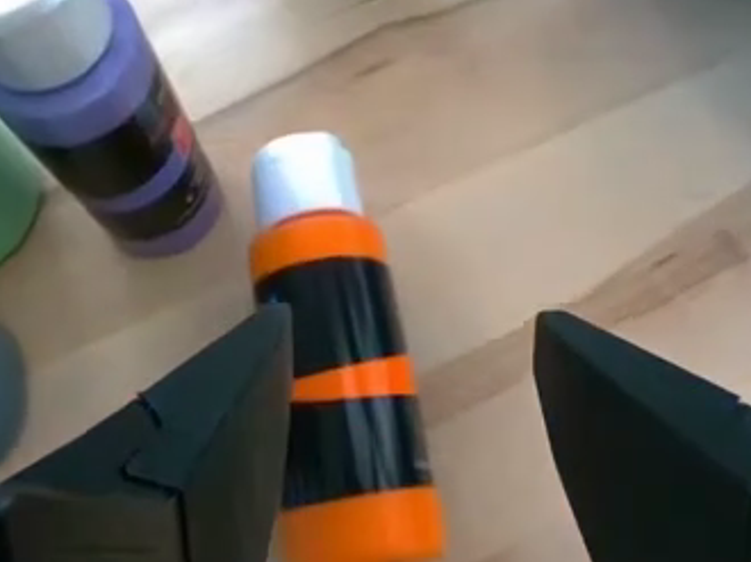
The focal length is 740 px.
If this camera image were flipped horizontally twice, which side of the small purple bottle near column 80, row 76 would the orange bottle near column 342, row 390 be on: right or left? Right
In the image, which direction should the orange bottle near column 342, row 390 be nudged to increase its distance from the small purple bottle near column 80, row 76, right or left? Right
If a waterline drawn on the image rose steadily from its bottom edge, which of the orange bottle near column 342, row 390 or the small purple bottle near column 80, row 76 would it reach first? The orange bottle
